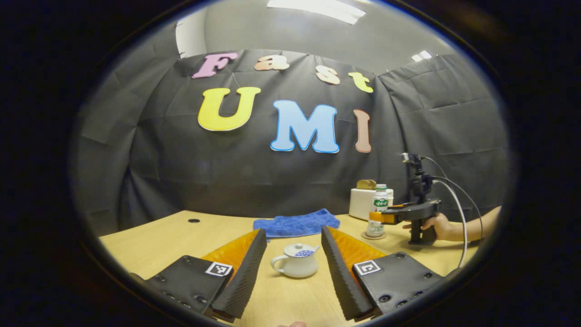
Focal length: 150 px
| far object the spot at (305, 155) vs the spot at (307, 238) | the spot at (305, 155) |
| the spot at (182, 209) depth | 61.0 centimetres |
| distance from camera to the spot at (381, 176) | 84.1 centimetres |
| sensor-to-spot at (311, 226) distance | 52.6 centimetres |
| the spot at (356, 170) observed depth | 81.1 centimetres |
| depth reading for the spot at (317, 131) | 77.2 centimetres |
